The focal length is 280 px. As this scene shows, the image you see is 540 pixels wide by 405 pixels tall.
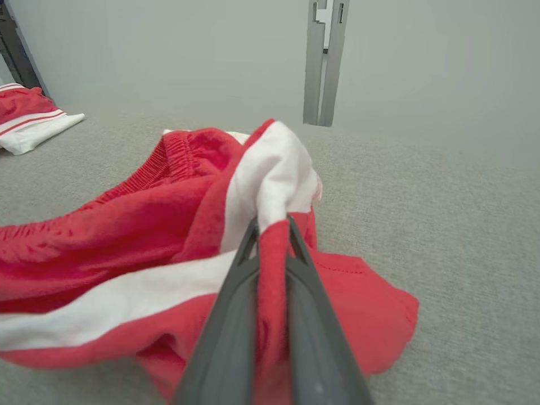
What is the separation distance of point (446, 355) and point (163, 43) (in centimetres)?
84.5

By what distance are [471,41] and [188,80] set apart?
65.0 cm

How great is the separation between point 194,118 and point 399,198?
30.5cm

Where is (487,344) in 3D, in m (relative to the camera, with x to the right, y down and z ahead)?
(0.124, 0.081, 0.156)

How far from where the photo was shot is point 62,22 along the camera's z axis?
774mm

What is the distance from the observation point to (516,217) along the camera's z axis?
236mm

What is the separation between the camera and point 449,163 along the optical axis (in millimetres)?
307

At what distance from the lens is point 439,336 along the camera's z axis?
160 millimetres

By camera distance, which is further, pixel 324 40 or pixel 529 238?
pixel 324 40

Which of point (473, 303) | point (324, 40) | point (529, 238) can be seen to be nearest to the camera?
point (473, 303)

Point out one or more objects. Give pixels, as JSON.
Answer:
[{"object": "garment", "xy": [127, 248]}]

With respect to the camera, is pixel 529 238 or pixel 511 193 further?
pixel 511 193

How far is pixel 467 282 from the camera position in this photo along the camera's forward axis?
186mm

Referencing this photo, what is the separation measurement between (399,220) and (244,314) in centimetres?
20.1

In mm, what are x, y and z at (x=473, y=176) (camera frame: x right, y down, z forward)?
(210, -27, 288)

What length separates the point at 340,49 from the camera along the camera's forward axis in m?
0.596

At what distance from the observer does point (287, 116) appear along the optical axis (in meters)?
0.721

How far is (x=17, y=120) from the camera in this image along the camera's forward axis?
1.233ft
